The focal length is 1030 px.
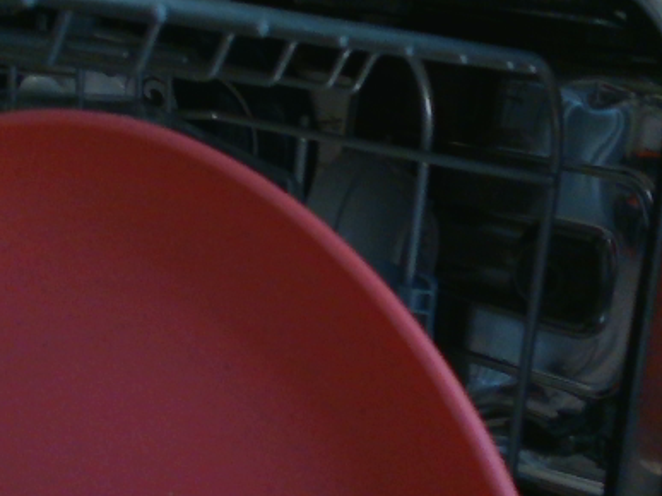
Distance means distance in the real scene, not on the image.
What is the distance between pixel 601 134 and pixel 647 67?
0.027 meters

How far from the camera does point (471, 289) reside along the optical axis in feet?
1.371

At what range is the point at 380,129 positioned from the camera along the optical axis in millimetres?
424

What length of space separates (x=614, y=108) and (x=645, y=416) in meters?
0.101

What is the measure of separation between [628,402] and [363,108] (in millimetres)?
162

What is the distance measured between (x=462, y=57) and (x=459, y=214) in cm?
12.7

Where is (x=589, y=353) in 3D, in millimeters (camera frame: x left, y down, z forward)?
(-94, 38, 383)

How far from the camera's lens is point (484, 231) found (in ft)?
1.343

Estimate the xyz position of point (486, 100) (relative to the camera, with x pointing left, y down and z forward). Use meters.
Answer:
(-0.059, -0.056, 0.396)

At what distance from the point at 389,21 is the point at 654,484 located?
189 millimetres

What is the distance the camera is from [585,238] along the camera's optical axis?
1.224ft

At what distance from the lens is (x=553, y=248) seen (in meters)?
0.383

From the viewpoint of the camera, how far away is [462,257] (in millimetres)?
417

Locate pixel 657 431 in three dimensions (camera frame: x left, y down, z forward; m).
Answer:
(-0.100, 0.056, 0.325)

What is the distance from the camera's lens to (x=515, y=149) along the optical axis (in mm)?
393

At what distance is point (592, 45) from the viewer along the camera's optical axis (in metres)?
0.347

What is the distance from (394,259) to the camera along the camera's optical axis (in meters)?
0.425
